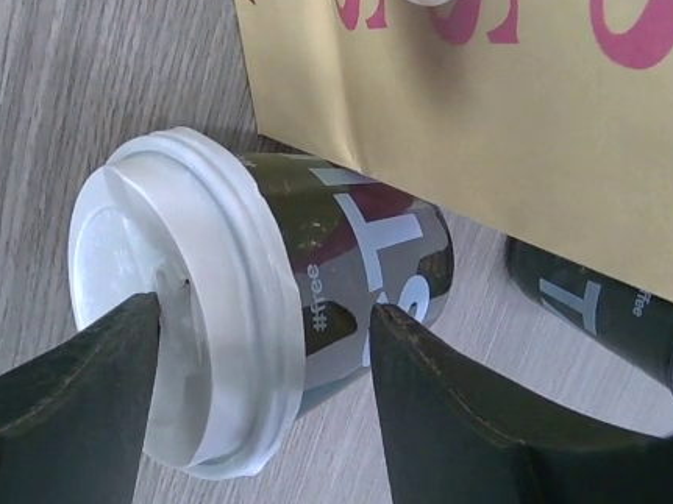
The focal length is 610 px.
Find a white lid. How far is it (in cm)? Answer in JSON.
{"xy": [174, 222], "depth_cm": 13.4}
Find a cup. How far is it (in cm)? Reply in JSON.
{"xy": [267, 253], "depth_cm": 13.6}
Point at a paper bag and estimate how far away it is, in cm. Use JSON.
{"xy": [576, 105], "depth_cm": 9.5}
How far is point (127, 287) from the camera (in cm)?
15.6
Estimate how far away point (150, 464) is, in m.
0.235
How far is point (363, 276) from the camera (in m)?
0.157
